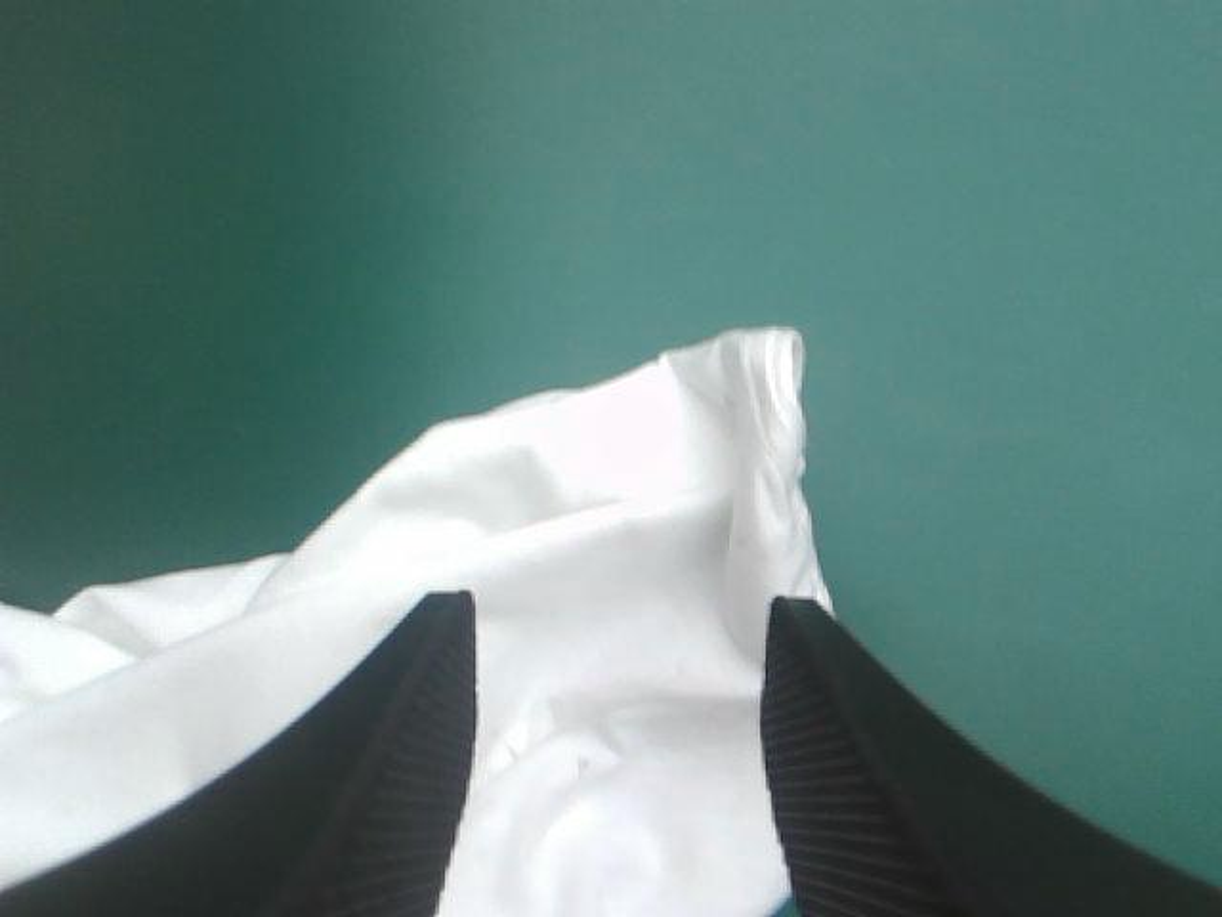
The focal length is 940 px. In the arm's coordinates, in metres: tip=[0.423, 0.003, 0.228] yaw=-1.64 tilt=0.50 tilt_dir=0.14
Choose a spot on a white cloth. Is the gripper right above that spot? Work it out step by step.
White cloth: at (621, 520)
Spot straight below the gripper: (664, 597)
Gap right in the picture: about -0.010 m
Gap up in the picture: about 0.019 m
Picture right, in the arm's axes = (cos(yaw), sin(yaw)) = (cos(-1.64), sin(-1.64)) = (-0.069, -0.998)
Picture up, in the arm's axes = (-sin(yaw), cos(yaw)) = (0.998, -0.069)
Move = gap right * picture right + gap up * picture up = -0.010 * (-0.069, -0.998) + 0.019 * (0.998, -0.069) = (0.020, 0.009) m
New position = tip + move = (0.423, 0.003) + (0.020, 0.009) = (0.443, 0.012) m
Length of the move = sqrt(0.020^2 + 0.009^2) = 0.022 m
Lined up (within 0.02 m)? 0.022 >= 0.02, so no
